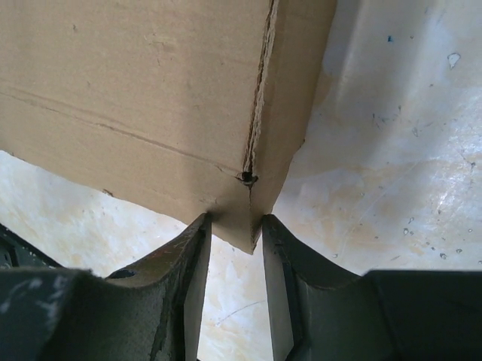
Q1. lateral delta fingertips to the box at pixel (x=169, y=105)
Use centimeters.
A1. 2.8 cm to the left

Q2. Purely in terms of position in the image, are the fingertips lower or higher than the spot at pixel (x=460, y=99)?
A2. lower

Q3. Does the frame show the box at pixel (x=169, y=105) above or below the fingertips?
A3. above

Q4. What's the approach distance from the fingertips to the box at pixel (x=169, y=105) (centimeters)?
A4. 3.3 cm

